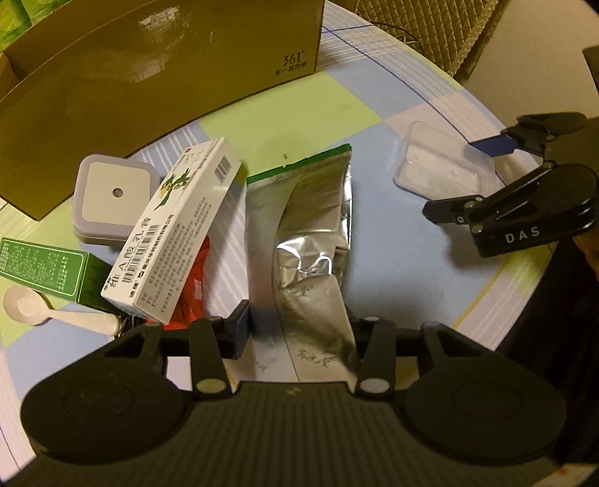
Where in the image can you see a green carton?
[45, 269]

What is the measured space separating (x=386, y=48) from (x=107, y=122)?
340 mm

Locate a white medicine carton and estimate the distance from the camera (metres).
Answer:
(176,232), 0.141 metres

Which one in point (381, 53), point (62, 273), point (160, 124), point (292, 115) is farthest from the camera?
point (381, 53)

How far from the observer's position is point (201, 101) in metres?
0.22

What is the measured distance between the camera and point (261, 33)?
0.601ft

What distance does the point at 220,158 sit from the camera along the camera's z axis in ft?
0.57

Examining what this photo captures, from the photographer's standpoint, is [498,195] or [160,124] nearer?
[498,195]

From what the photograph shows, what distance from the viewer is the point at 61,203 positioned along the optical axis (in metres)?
0.20

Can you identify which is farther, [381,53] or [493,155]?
[381,53]

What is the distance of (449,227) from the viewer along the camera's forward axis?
198 mm

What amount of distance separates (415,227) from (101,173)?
23.3cm

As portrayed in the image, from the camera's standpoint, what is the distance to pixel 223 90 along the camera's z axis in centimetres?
22.1

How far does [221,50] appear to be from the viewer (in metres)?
0.18

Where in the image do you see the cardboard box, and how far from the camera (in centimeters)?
(150,82), 16.7 centimeters

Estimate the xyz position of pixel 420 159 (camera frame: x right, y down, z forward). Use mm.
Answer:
(113, -71, 222)

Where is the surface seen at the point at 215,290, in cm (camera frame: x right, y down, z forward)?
(-5.2, 3.4, 17.6)

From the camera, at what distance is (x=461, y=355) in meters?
0.07

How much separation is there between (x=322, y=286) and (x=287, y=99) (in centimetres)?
20.1

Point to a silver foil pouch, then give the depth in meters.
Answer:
[311, 239], 0.125 meters

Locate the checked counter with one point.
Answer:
(300, 112)

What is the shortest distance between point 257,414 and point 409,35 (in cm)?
90.0

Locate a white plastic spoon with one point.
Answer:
(56,312)
